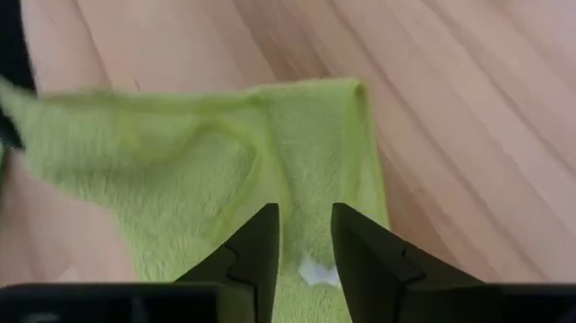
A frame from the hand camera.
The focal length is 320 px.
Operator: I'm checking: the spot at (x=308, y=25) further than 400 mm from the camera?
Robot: No.
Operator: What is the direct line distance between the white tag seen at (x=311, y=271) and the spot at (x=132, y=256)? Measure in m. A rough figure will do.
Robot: Approximately 0.13 m.
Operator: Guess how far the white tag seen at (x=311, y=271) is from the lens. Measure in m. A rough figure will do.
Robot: Approximately 0.18 m.
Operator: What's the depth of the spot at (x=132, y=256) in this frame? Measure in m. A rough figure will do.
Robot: Approximately 0.22 m.
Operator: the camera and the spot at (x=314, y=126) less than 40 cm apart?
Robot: Yes.
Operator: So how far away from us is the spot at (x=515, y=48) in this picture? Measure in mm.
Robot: Approximately 158 mm.
